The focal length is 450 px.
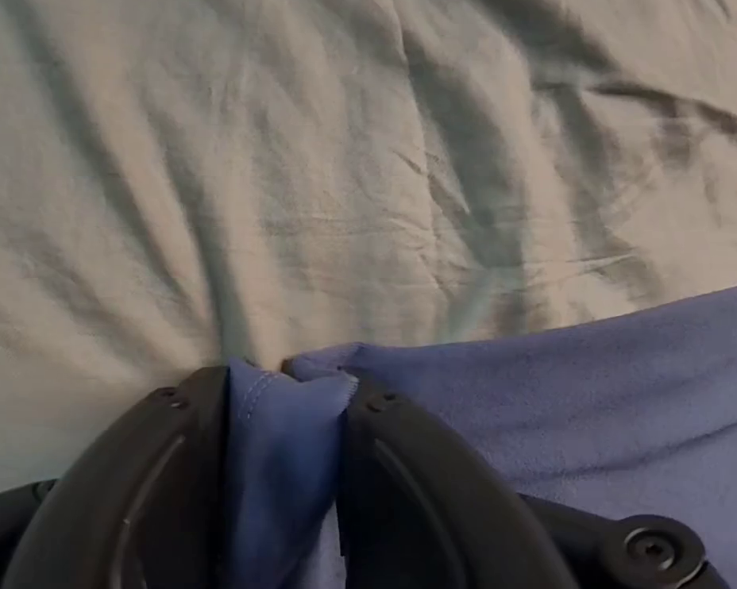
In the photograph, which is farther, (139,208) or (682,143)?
(682,143)

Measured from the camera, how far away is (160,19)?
0.105 meters

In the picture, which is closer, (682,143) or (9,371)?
(9,371)

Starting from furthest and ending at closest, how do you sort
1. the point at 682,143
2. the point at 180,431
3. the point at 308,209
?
the point at 682,143, the point at 308,209, the point at 180,431

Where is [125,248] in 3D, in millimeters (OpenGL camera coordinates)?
(-59, 9, -99)

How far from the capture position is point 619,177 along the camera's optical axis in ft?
0.413

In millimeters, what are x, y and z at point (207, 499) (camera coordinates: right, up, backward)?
(-33, -47, -90)

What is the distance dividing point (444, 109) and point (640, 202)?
0.071m

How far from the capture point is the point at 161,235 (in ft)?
0.330

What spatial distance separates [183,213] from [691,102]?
0.604 ft

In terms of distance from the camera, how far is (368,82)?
114 millimetres

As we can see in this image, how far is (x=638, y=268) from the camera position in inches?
4.90

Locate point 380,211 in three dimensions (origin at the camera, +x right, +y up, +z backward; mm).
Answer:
(3, 20, -110)

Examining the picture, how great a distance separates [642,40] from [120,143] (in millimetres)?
188

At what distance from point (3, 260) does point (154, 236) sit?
0.145 feet

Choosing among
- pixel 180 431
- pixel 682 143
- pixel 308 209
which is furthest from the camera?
pixel 682 143

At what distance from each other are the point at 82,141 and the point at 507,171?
0.382ft

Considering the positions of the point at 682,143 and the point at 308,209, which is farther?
the point at 682,143

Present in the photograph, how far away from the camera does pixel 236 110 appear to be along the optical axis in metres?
0.106

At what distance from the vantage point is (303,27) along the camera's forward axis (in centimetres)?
11.2

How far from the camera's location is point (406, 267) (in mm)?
111

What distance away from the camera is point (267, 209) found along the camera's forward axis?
106 mm

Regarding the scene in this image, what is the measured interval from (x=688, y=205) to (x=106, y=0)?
20.6 centimetres
